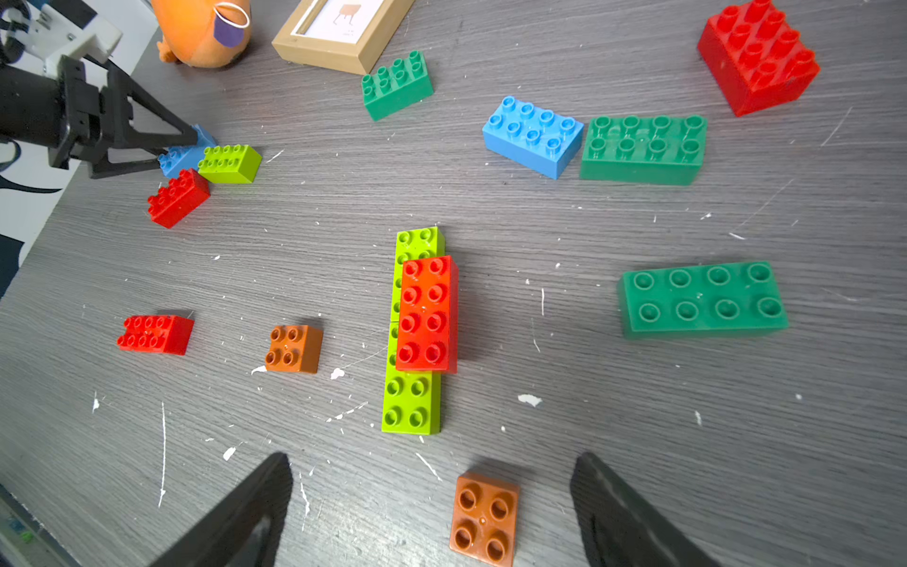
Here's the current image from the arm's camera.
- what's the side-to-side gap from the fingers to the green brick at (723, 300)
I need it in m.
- Close to 0.135m to the right.
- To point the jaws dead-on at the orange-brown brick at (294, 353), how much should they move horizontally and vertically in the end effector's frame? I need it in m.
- Move 0.104m to the left and 0.055m down.
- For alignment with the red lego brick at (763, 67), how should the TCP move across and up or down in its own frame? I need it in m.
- It's 0.182m to the right and 0.110m up.
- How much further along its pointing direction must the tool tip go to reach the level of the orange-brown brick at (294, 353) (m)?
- Roughly 0.122m ahead of the tips.
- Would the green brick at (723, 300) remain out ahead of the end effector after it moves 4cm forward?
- yes
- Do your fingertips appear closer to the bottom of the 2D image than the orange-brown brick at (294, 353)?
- Yes.
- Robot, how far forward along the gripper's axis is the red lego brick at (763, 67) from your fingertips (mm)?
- 149mm more.
